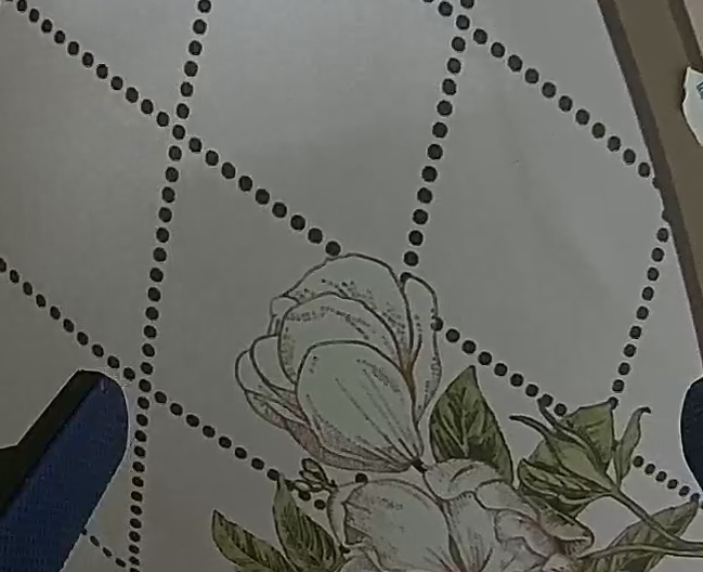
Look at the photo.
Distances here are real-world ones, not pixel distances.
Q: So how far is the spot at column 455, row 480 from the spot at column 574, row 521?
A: 62 millimeters
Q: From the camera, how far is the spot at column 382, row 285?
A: 256 millimeters
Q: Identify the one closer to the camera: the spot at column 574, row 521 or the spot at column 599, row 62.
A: the spot at column 599, row 62
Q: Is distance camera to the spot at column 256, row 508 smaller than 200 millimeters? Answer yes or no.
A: no
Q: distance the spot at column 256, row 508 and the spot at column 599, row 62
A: 237 millimeters
